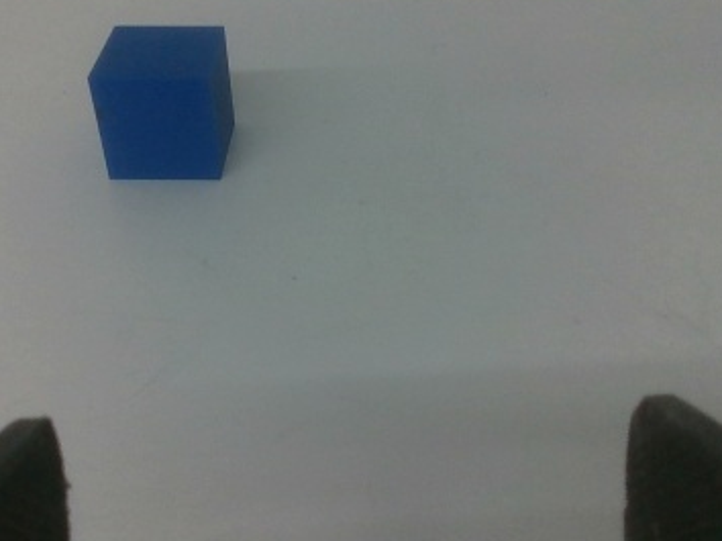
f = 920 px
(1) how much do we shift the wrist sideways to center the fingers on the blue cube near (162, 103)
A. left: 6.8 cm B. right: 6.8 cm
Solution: A
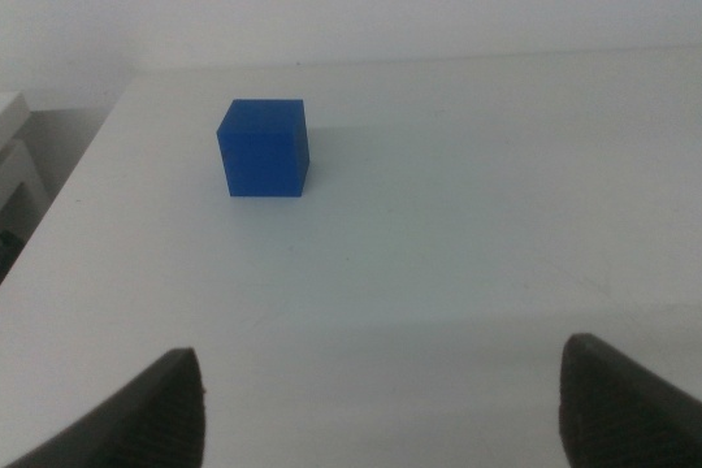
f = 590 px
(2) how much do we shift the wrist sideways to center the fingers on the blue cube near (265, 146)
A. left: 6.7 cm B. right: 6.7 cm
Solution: A
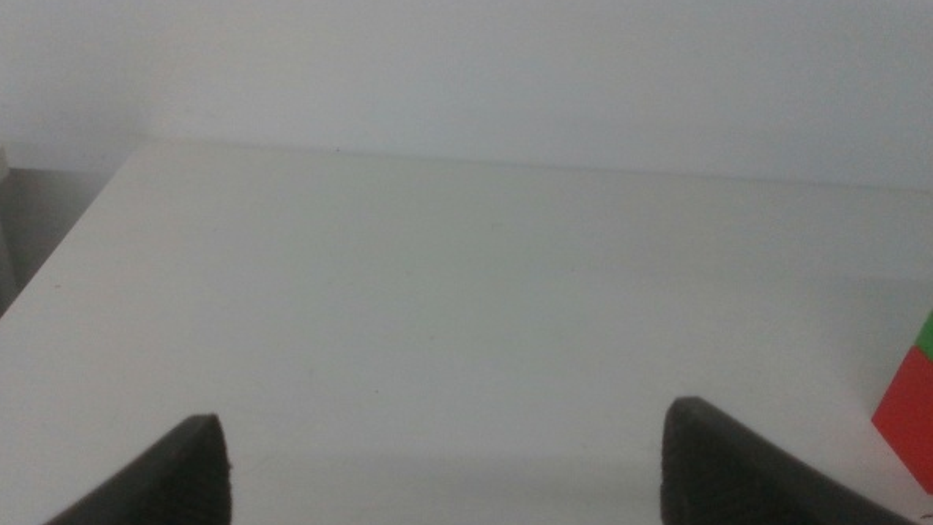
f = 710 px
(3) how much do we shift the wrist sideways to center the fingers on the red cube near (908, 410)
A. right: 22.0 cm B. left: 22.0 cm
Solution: A
